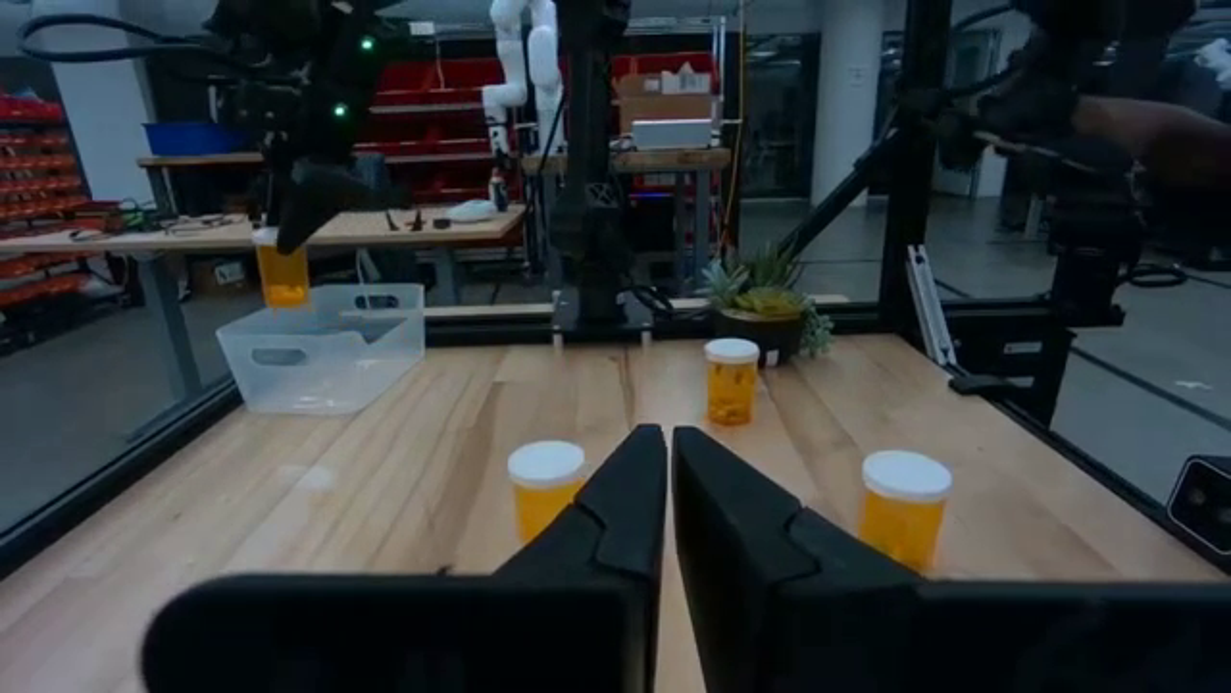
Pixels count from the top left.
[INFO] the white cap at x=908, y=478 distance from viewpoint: 337mm.
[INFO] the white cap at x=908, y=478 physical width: 46mm.
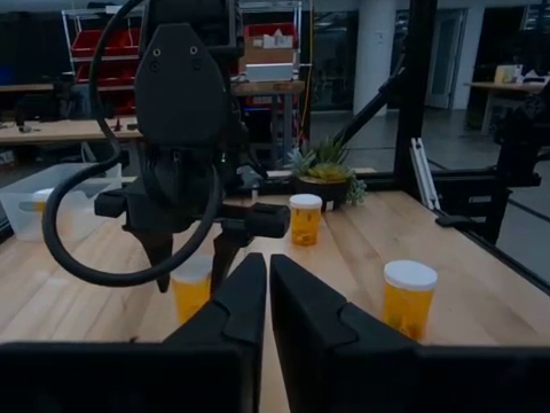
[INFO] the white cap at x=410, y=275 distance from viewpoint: 337mm.
